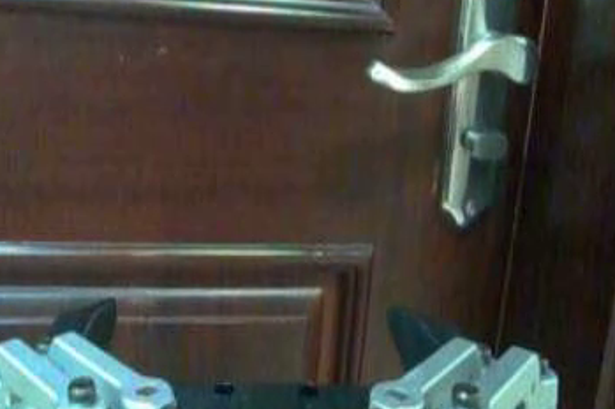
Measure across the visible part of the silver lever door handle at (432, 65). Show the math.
True size: about 11.6 cm
Opposite edges: (368, 71), (535, 57)
Apparent size = sqrt((535 - 368)^2 + (71 - 57)^2) = 168 px
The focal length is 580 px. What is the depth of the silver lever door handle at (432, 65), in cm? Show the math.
Depth = focal length * true size / apparent size = 580 * 11.6 / 168 = 40.0 cm
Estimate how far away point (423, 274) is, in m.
0.465
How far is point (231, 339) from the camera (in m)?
0.453
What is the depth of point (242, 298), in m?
0.448
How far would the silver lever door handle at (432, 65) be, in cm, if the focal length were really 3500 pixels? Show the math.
Depth = focal length * true size / apparent size = 3500 * 11.6 / 168 = 241.7 cm
